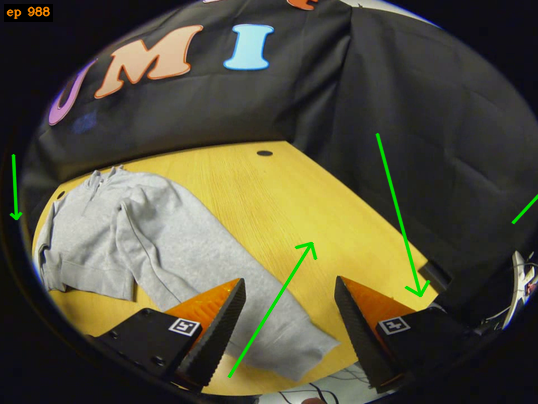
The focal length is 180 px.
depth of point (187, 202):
13 inches
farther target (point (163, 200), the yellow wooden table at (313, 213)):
The yellow wooden table at (313, 213)
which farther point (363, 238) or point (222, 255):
Point (363, 238)
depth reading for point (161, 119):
20 inches
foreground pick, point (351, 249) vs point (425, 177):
Point (351, 249)
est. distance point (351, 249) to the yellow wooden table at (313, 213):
5 inches
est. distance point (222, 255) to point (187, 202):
6 inches
